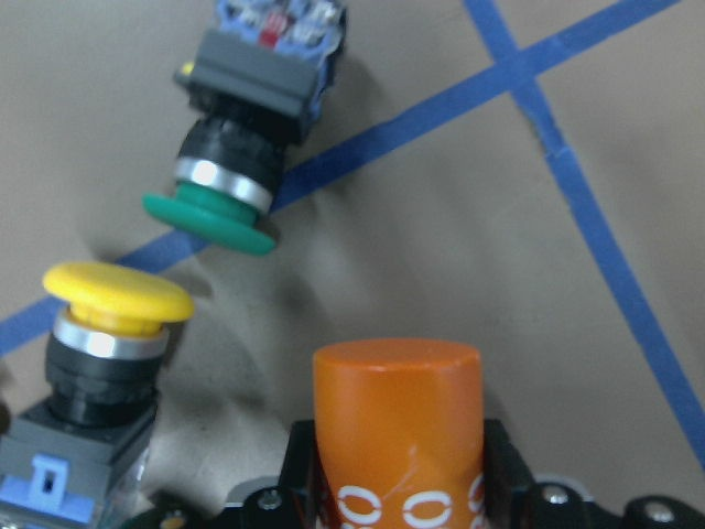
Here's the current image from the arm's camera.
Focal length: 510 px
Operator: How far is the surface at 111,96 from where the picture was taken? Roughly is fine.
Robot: approx. 17 cm
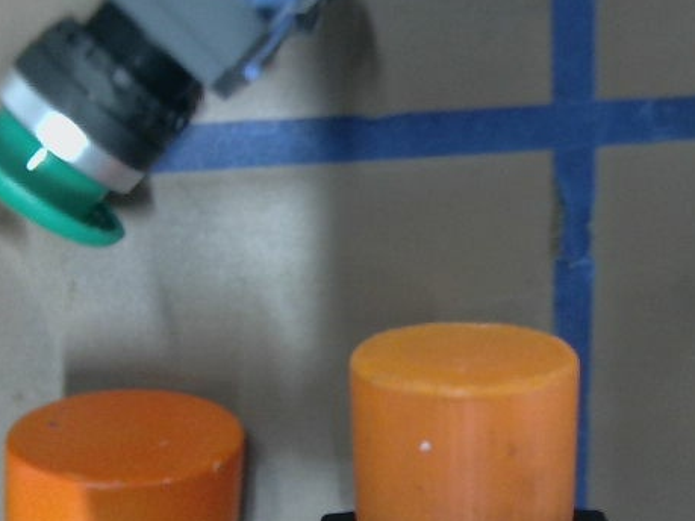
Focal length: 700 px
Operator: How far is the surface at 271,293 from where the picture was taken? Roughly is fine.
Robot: approx. 17 cm
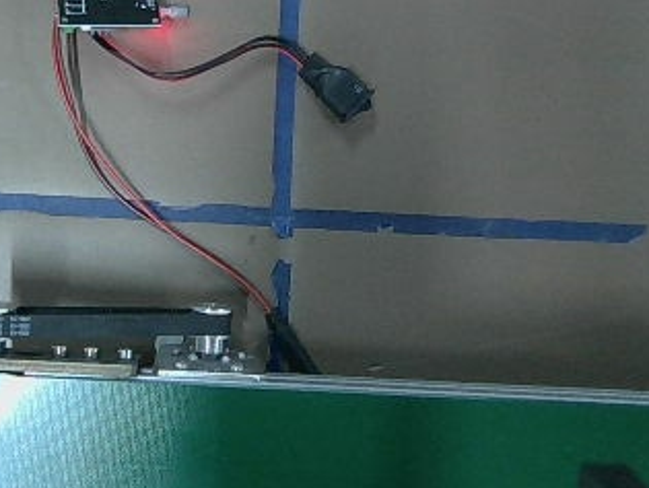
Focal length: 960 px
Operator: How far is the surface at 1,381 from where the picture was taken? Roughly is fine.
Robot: approx. 41 cm
